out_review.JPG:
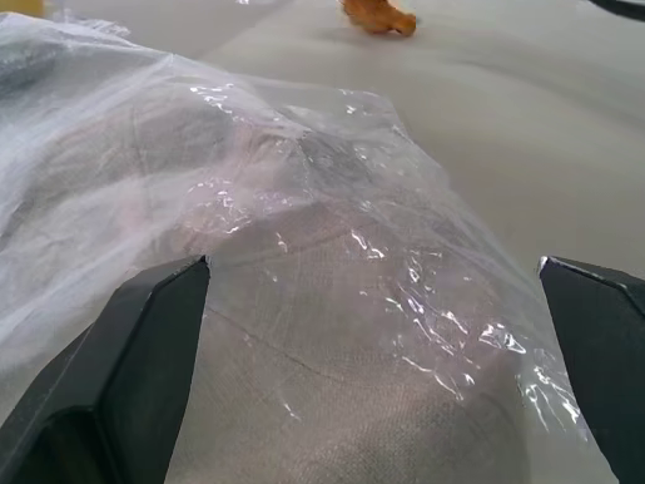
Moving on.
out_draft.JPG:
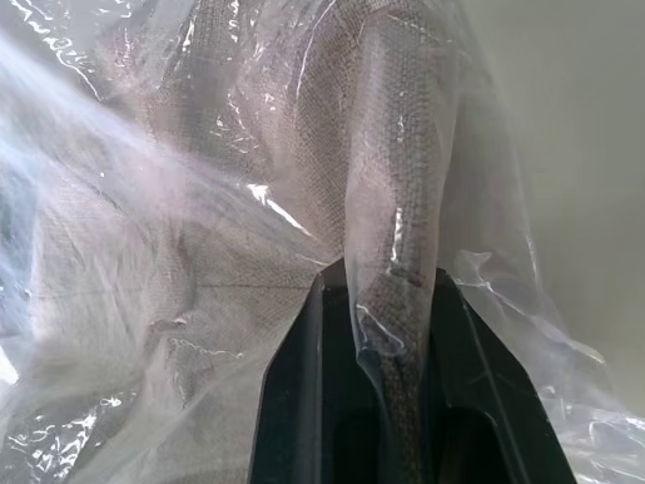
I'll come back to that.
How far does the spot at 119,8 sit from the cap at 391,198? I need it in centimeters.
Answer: Looks like 10.8 centimetres.
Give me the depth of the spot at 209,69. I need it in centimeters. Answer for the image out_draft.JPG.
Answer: Estimated at 11.6 centimetres.
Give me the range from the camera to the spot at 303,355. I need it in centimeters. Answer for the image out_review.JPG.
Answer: Estimated at 13.8 centimetres.
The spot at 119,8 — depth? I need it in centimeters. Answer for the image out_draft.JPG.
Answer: Its depth is about 13.3 centimetres.
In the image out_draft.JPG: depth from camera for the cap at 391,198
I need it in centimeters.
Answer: The cap at 391,198 sits about 6.7 centimetres away.
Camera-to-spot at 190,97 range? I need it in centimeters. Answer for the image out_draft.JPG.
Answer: Its depth is about 11.9 centimetres.
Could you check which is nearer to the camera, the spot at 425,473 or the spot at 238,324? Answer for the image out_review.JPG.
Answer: Should be the spot at 425,473.
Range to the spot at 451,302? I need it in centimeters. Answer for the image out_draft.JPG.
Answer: 7.0 centimetres, roughly.
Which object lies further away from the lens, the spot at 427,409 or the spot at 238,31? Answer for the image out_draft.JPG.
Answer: Looks like the spot at 238,31.
